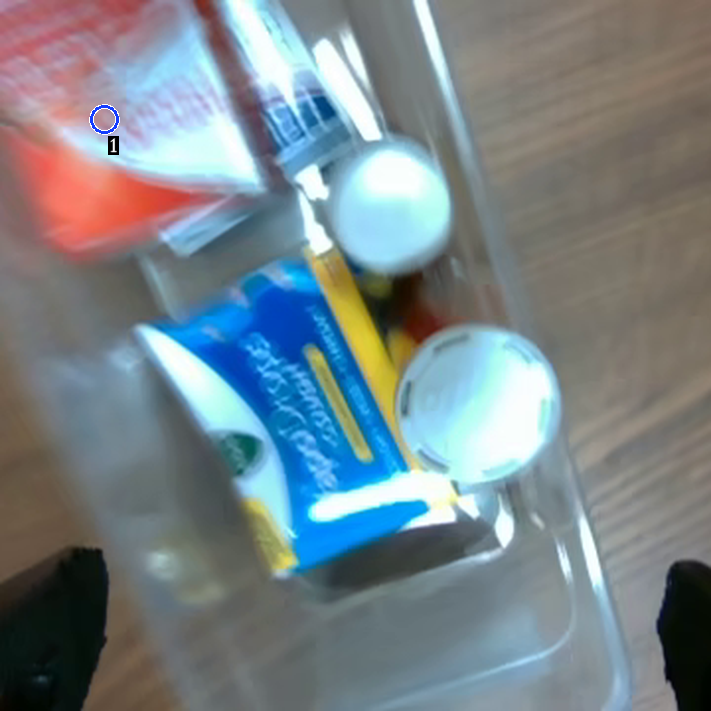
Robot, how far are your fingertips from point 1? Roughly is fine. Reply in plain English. The gap is 15 cm.
